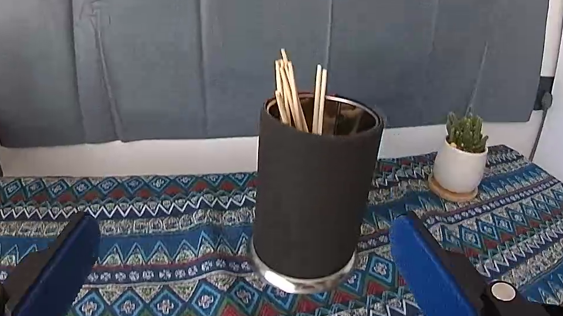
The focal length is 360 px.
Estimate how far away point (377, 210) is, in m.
0.430
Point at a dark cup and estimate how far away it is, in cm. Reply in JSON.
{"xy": [314, 180], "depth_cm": 27.3}
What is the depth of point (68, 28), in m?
0.497
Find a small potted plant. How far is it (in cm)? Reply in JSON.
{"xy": [457, 167], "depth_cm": 43.1}
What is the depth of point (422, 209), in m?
0.412
